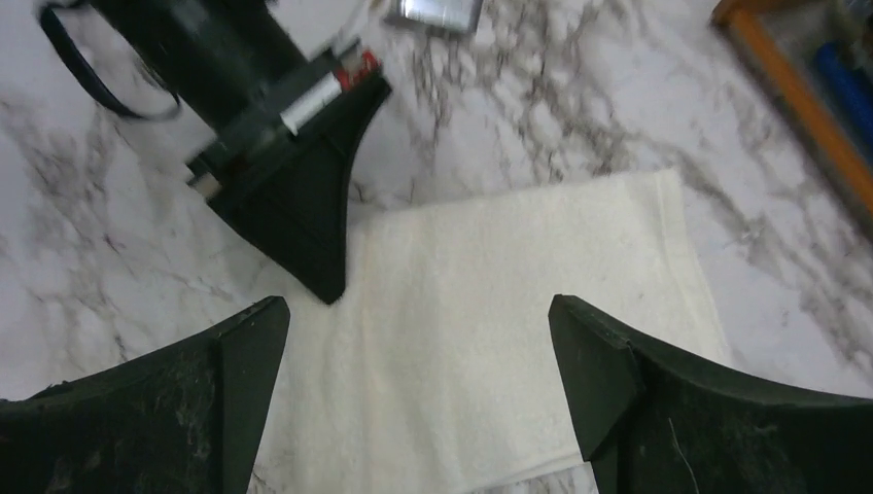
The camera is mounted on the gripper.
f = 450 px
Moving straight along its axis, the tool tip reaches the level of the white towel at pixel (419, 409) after 1.0 cm.
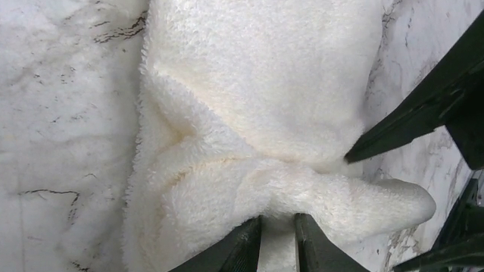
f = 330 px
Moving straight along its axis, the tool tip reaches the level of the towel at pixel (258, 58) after 5.5 cm.
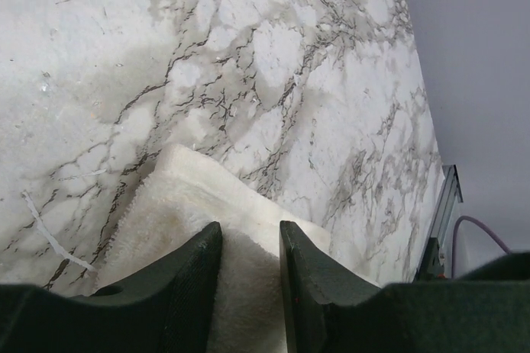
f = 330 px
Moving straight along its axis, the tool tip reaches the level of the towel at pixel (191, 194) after 1.2 cm.
